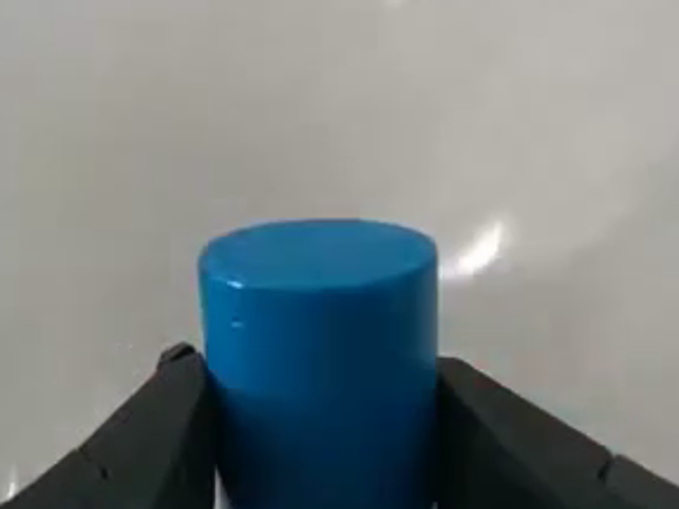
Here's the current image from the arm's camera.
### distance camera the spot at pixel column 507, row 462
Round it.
8 centimetres

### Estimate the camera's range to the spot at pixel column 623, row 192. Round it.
20 centimetres

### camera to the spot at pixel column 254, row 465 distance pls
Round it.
9 centimetres

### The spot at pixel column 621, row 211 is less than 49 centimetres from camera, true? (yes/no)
yes

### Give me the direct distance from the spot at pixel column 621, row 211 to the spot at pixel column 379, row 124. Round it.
6 centimetres

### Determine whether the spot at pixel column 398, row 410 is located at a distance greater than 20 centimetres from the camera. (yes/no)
no

